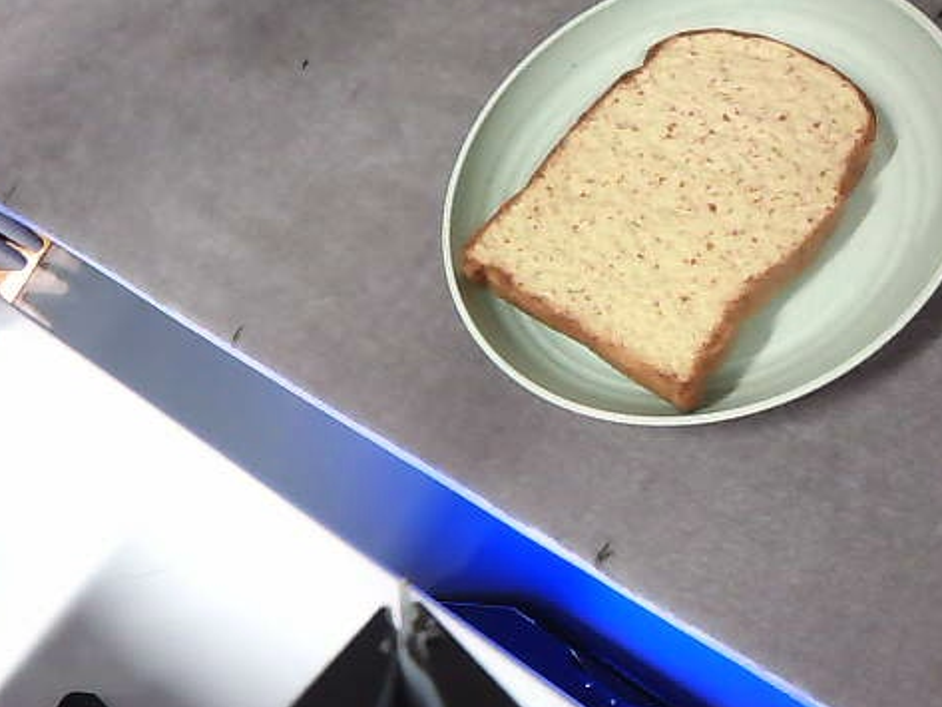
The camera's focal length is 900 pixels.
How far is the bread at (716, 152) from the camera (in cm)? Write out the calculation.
True span ≈ 13.8 cm
Edges: (574, 336), (796, 49)
Span in the image = sqrt((796 - 574)^2 + (336 - 49)^2) = 363 px
Depth = focal length * true span / span in the image = 900 * 13.8 / 363 = 34.2 cm
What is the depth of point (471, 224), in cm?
38.8
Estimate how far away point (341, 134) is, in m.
0.46
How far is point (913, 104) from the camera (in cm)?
33.4
